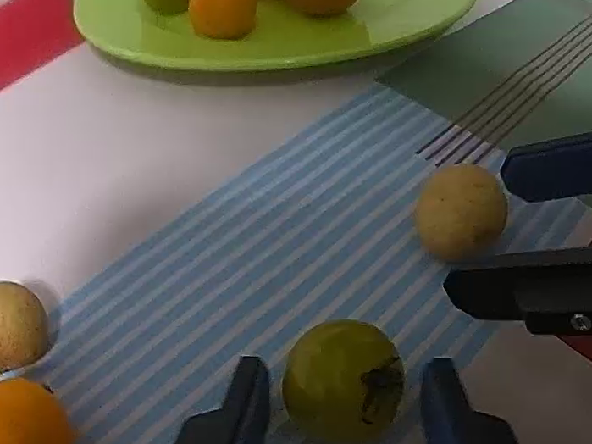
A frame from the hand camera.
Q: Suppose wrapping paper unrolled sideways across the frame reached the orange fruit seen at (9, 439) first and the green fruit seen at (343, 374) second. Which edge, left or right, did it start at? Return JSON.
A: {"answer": "left"}
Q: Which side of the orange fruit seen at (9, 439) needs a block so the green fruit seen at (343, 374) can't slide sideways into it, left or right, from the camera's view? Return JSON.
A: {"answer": "right"}
